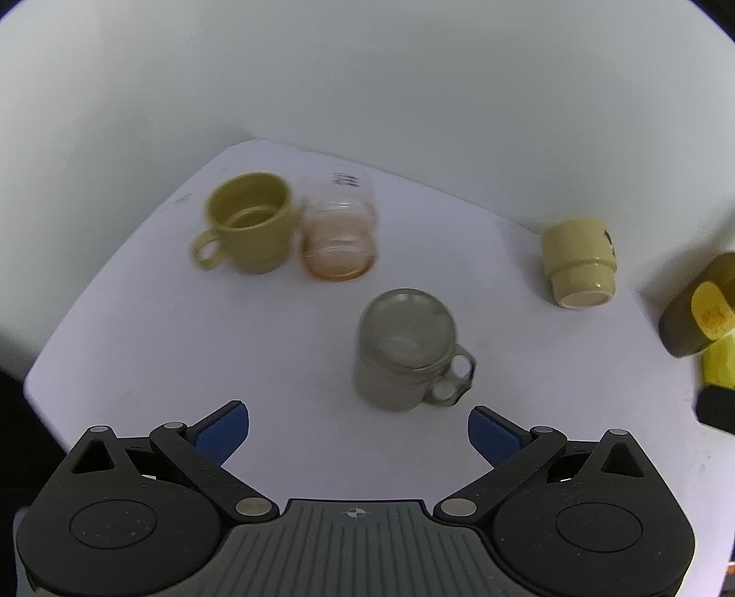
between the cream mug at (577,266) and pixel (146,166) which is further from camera pixel (146,166)
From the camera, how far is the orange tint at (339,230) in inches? 12.7
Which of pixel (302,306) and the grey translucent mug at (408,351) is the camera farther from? pixel (302,306)
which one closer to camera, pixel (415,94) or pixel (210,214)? pixel (210,214)
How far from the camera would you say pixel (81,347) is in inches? 12.2
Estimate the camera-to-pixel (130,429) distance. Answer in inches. 10.8
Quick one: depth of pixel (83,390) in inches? 11.3
